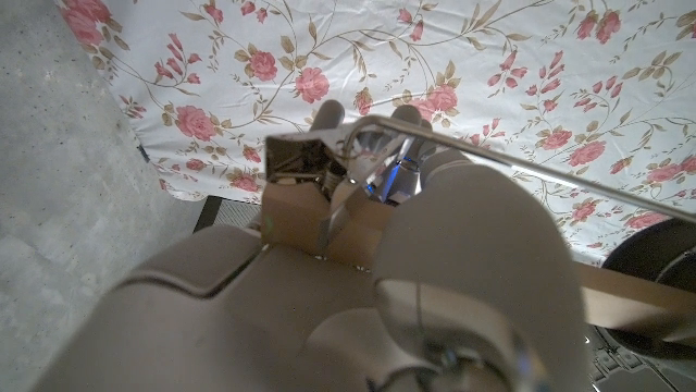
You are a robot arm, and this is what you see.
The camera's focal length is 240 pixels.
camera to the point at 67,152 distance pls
55.5 centimetres
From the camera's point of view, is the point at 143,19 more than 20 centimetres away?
Yes
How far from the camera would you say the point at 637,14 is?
35.0 centimetres
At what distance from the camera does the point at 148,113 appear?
51.0 centimetres
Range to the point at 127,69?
44.4 centimetres
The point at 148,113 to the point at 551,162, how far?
88.8 centimetres
